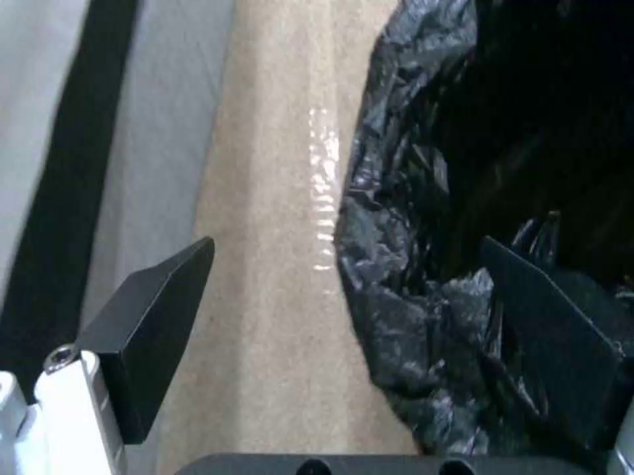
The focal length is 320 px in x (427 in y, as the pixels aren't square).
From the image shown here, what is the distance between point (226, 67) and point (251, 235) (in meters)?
0.259

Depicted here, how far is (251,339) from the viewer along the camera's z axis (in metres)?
0.413

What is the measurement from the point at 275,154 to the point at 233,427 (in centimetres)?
28.7

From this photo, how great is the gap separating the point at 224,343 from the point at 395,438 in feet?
0.744

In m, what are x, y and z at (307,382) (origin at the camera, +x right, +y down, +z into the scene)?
(-0.013, 0.124, 0.378)

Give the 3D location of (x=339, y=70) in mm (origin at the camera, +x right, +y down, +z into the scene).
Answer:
(32, -200, 505)

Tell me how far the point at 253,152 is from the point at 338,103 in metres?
0.142

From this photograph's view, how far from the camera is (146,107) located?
1.198 feet

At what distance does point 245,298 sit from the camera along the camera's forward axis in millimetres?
432

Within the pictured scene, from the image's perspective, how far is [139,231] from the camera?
36.1 cm

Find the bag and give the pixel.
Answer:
[403,218]

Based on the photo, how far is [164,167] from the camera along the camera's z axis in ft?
1.325

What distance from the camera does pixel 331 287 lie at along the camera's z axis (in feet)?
1.332

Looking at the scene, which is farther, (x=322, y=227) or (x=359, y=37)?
(x=359, y=37)

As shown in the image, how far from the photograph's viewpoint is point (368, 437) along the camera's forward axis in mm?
345

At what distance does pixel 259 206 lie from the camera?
1.540 feet

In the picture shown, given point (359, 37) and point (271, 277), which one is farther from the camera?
point (359, 37)

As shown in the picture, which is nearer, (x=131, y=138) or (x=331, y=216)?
(x=131, y=138)
